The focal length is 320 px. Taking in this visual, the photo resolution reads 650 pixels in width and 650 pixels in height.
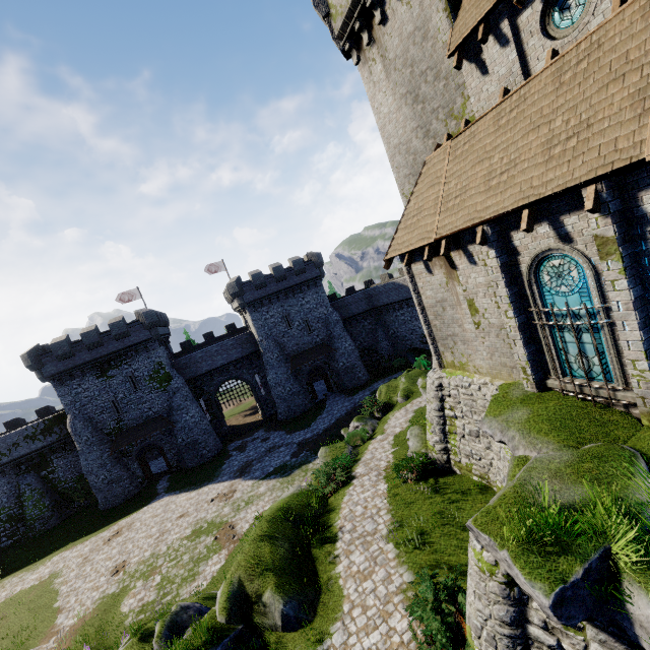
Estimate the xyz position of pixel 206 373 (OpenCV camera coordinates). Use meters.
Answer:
(-14.06, 5.73, 38.62)

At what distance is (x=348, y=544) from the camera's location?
42.0 feet

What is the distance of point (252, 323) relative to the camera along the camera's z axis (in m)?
37.8

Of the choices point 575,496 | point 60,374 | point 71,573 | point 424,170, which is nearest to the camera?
point 575,496

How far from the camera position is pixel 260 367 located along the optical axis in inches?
1620

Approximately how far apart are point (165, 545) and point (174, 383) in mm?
16302

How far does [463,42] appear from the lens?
11.1 meters

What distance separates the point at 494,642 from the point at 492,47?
650 inches

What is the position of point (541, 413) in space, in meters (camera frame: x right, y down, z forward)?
(6.20, 2.54, 9.30)

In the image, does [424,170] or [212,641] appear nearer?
[212,641]

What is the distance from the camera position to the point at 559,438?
831cm

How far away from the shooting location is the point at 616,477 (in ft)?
21.7

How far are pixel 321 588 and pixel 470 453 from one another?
25.4ft

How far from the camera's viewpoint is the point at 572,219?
792cm

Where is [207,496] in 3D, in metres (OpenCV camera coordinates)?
(-9.67, 14.10, 26.78)

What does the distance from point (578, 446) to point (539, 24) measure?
38.7ft

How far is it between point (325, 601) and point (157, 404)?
29.2 m

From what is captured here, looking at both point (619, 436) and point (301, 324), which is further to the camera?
point (301, 324)

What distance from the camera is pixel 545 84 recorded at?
8414mm

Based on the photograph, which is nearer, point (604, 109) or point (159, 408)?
point (604, 109)

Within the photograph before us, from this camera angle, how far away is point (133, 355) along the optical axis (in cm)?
3359

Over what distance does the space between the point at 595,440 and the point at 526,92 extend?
30.7 feet

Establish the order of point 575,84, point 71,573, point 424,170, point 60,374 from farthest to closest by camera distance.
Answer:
1. point 60,374
2. point 71,573
3. point 424,170
4. point 575,84
